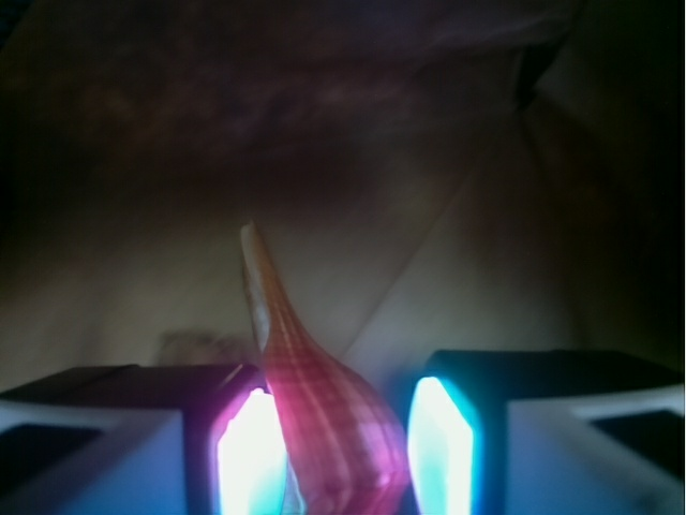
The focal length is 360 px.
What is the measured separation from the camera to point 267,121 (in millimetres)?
94

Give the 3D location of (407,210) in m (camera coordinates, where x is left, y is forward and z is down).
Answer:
(-0.020, 0.088, -0.013)

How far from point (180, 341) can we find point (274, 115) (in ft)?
0.205

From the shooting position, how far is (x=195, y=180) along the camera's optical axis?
0.318 feet

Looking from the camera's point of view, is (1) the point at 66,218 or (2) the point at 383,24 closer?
(2) the point at 383,24

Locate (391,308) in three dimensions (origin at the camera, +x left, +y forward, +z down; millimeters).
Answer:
(-15, 82, 11)

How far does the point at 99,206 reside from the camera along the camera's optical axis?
97mm

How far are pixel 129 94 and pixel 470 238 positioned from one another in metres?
0.092

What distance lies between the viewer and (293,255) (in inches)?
3.47

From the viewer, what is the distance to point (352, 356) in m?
0.080

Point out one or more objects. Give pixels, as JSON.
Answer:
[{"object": "shell", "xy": [327, 418]}]

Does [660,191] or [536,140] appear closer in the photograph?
[660,191]

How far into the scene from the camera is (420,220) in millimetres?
87

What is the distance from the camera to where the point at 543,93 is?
80 millimetres

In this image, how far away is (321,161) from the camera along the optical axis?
0.095 metres

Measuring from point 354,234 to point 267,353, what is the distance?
0.035 m

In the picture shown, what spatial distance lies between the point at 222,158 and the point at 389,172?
0.046 meters
